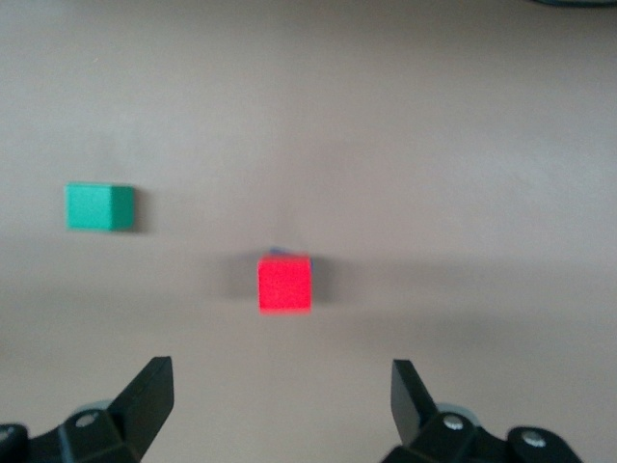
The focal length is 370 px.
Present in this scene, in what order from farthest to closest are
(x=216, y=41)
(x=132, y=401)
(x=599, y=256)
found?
(x=599, y=256), (x=216, y=41), (x=132, y=401)

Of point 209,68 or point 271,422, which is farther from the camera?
point 271,422

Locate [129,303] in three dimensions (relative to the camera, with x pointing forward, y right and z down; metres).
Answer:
(0.445, -0.218, 0.084)

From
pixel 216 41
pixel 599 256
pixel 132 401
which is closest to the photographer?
pixel 132 401

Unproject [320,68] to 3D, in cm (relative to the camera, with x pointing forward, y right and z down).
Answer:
(41.8, 1.1, -18.6)

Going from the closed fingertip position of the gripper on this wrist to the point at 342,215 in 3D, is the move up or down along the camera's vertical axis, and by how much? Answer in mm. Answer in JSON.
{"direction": "up", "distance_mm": 80}

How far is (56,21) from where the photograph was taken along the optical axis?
1.354 ft

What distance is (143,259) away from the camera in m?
0.440

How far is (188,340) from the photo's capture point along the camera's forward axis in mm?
450

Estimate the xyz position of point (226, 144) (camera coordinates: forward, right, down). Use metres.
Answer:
(0.427, -0.097, -0.102)

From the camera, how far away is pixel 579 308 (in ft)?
1.470

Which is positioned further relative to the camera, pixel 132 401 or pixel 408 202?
pixel 408 202

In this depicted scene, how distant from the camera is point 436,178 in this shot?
1.417 ft

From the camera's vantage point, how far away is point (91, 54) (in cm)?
41.6

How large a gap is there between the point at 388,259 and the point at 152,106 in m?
0.325

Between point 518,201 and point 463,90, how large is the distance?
14.4 centimetres

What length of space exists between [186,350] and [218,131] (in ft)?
0.866

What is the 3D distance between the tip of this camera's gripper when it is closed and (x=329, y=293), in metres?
0.284

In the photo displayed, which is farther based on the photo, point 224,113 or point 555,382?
point 555,382

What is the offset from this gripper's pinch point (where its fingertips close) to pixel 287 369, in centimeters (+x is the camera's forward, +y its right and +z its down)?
(29.1, -1.8, 10.7)

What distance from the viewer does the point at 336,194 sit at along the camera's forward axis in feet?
1.423

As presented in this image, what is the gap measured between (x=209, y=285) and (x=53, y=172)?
22.4cm

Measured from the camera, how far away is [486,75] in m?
0.420

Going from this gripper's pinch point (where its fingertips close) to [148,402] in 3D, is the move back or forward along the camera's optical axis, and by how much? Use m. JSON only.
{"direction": "back", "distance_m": 0.037}

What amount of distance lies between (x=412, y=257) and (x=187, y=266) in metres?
0.266

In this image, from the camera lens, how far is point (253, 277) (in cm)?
44.3

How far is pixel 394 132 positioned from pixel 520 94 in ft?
0.490
